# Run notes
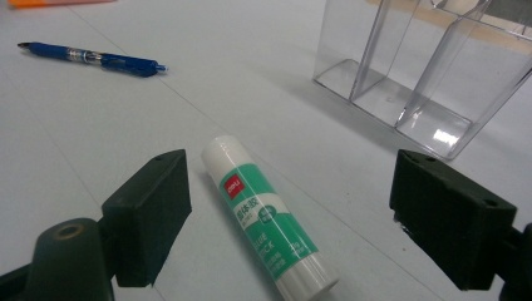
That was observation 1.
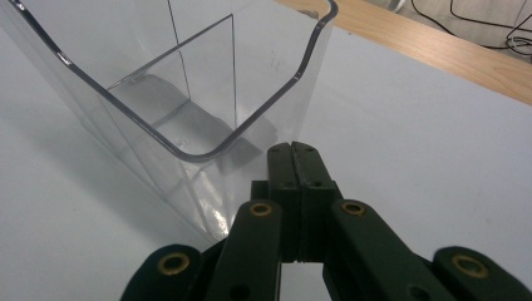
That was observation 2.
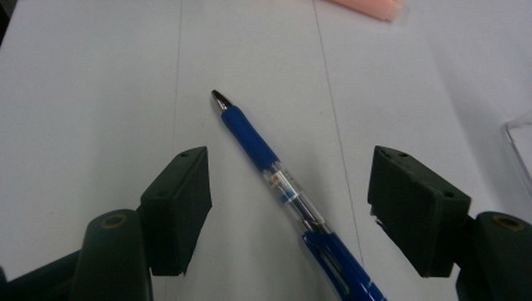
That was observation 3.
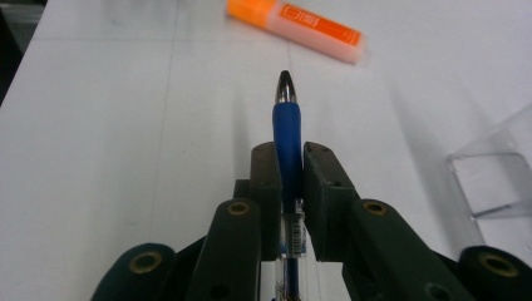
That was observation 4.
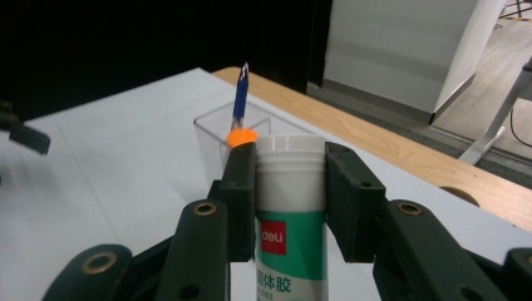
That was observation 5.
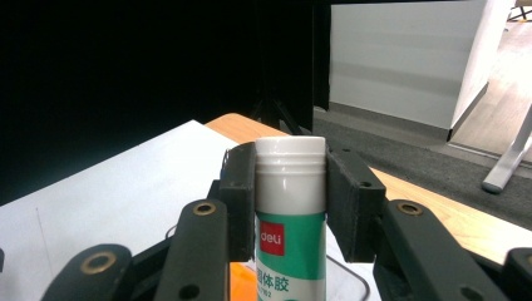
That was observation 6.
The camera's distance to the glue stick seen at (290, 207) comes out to 0.084 m.
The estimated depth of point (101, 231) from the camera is 0.345 m.
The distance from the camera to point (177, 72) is 1.127 m.
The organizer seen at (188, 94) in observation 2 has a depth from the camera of 0.195 m.
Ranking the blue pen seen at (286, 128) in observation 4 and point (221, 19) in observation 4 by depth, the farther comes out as point (221, 19) in observation 4.
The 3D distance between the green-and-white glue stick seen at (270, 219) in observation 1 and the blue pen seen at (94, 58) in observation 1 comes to 0.226 m.
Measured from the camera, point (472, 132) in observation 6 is 1.479 m away.
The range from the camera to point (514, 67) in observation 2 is 0.265 m.
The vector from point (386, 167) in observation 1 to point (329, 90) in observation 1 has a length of 0.086 m.
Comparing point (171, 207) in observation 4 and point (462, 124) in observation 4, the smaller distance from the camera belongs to point (171, 207) in observation 4.
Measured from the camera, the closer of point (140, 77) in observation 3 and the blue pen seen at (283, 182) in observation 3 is the blue pen seen at (283, 182) in observation 3.
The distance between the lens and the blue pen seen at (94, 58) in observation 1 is 0.244 m.
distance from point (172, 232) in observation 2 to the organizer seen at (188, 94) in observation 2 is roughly 0.099 m
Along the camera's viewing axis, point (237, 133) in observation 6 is 0.550 m out.
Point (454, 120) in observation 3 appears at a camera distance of 0.163 m.
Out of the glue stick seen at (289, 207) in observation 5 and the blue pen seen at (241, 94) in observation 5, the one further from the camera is the blue pen.
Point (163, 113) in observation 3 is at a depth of 0.154 m.
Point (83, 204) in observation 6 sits 0.391 m from the camera.
